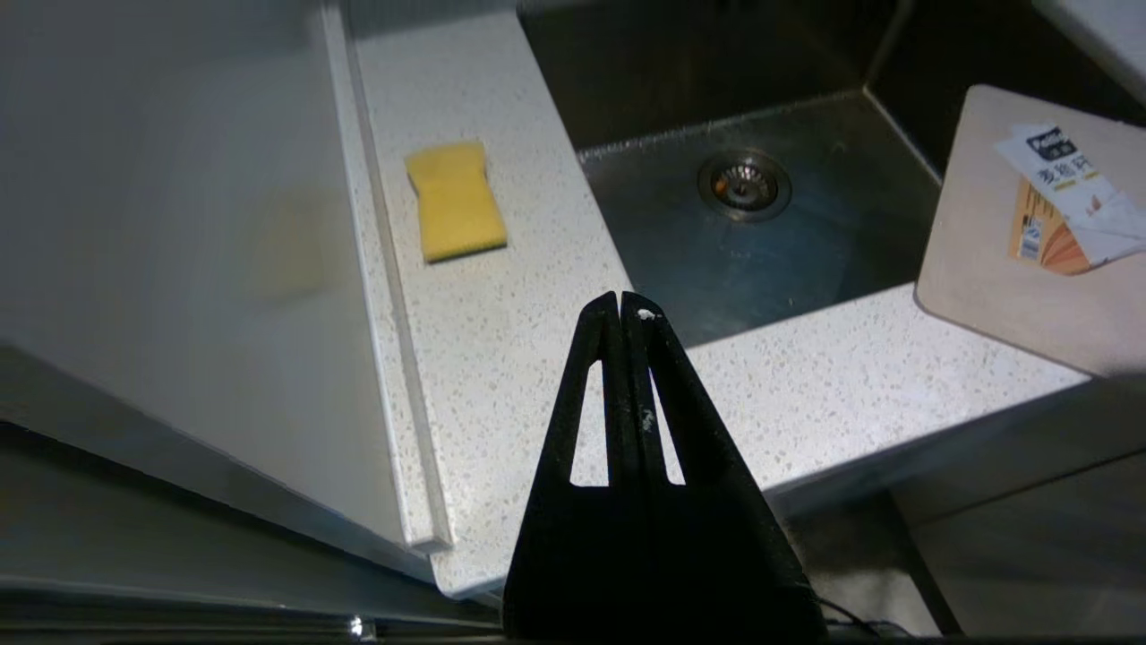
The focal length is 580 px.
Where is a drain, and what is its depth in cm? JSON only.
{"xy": [741, 182], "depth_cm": 72.3}
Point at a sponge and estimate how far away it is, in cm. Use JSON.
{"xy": [463, 229], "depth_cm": 40.5}
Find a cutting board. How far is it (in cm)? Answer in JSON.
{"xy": [1068, 316], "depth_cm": 38.5}
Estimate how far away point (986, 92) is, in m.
0.485
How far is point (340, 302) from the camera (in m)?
0.285
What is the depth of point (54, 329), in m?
0.096
